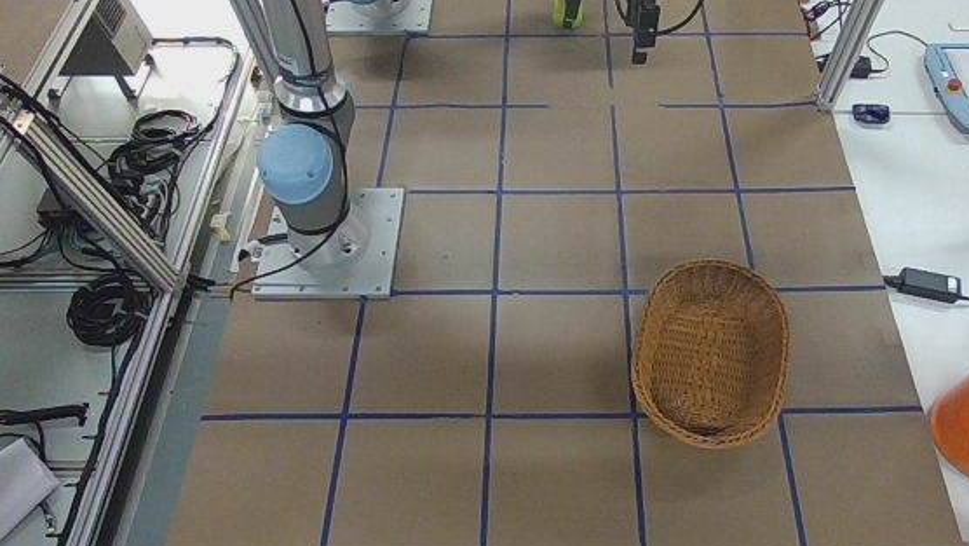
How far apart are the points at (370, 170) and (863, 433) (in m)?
1.05
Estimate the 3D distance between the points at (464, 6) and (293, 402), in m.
1.09
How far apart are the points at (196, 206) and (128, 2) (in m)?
0.78
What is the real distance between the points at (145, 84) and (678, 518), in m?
2.54
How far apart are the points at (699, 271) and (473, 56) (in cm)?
79.1
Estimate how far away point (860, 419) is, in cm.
105.6
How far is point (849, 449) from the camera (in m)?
1.03
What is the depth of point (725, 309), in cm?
114.3
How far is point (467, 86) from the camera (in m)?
1.46
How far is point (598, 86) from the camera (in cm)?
145.4
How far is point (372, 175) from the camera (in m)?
1.32
